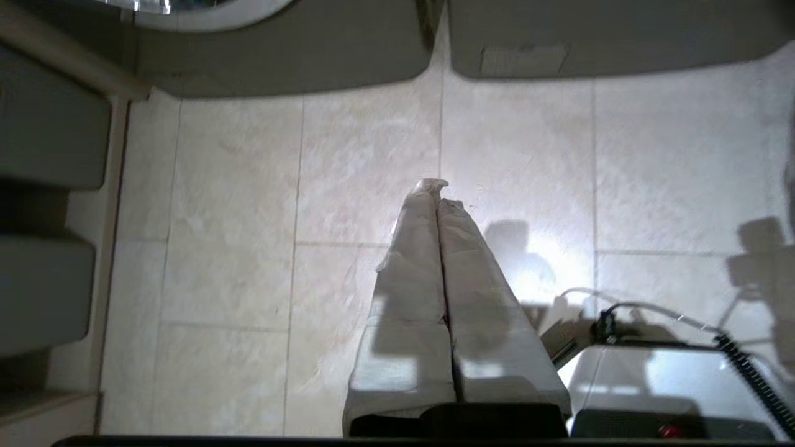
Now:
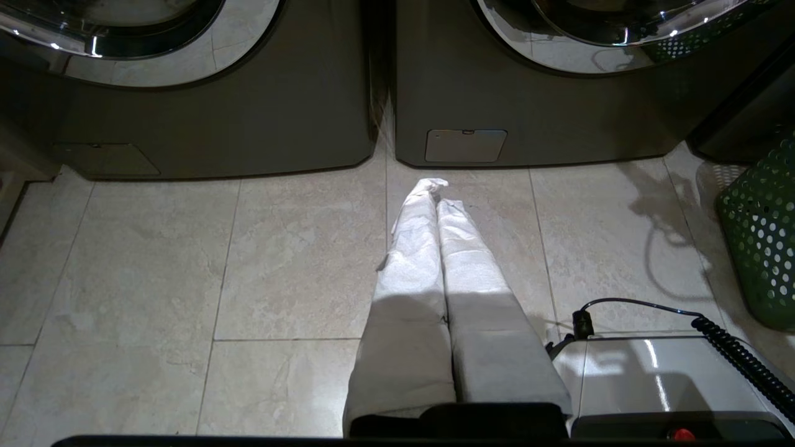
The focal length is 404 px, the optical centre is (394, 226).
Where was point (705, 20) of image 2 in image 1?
out of view
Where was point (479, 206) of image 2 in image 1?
[533, 122]
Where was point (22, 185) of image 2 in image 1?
[126, 105]
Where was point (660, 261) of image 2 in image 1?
[718, 183]
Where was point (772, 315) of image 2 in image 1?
out of view
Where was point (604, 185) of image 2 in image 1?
[676, 97]
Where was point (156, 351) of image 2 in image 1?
[253, 250]
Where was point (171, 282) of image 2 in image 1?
[257, 193]
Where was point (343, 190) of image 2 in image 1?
[399, 105]
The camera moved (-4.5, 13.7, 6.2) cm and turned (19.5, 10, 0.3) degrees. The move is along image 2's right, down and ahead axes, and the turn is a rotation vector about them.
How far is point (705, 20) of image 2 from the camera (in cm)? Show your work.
Match in image 1: out of view, so can't triangulate
Depth ≈ 61.4 cm
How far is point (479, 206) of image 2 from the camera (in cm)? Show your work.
Match in image 1: (533, 122)
Lens distortion: small
Without the rotation = (533, 122) rotated by (-19.5, -10, -0.3) degrees = (455, 263)
Shift in y = 263 − 206 = 57 px
Pixels from centre = 263 − 226 = 37 px
Depth = (focal length × move down − pixels from centre × move ahead) ÷ shift = (404 × 13.7 − 37 × 6.2) ÷ 57 = (5534.8 − 229.4) ÷ 57 = 5305.4 ÷ 57 = 93.1 cm
